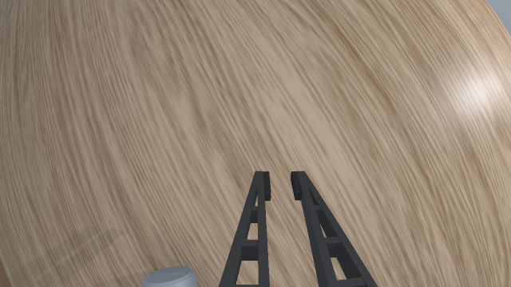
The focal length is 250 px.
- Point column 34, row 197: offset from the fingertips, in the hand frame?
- Left 24.2cm; down 7.5cm; forward 5.8cm
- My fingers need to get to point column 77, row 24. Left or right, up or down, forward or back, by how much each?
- Left 20.6cm; up 8.7cm; forward 15.4cm
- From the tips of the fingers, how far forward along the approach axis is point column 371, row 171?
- 4.8cm
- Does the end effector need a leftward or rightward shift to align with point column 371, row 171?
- Right
